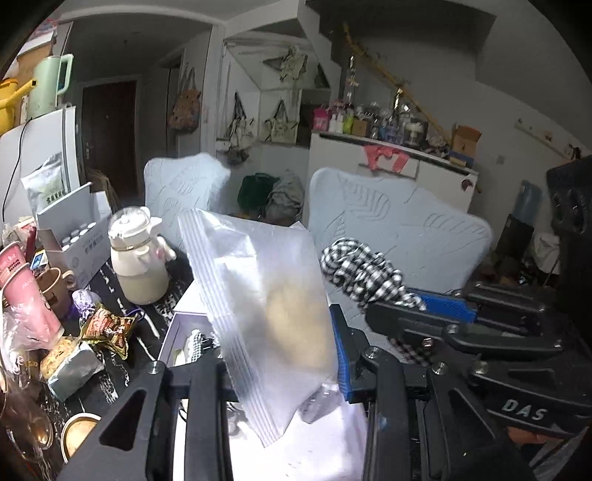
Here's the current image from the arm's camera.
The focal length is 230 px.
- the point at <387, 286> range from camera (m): 0.11
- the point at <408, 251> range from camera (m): 0.46
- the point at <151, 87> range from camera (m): 2.08
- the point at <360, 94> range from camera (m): 1.50
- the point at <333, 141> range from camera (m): 1.44
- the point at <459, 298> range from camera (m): 0.10
